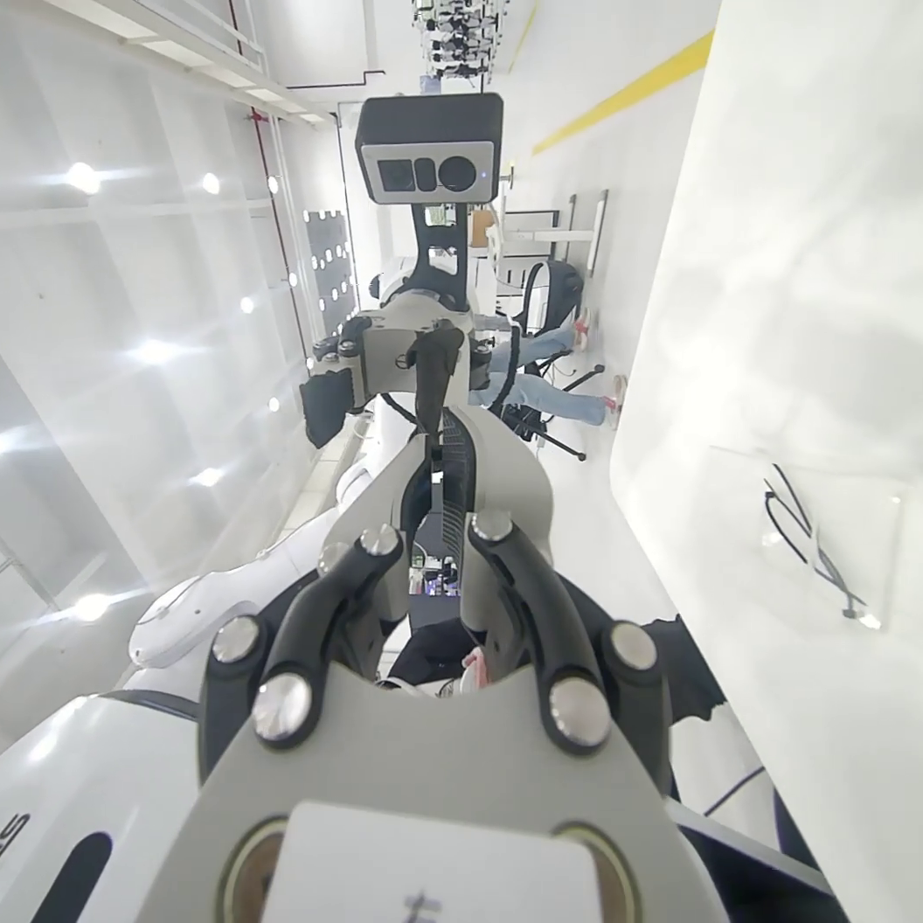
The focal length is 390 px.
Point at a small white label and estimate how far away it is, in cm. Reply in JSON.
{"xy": [349, 864], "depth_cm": 4.5}
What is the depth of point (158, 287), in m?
4.192
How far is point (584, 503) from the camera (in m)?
2.658
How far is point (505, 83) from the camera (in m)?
5.386
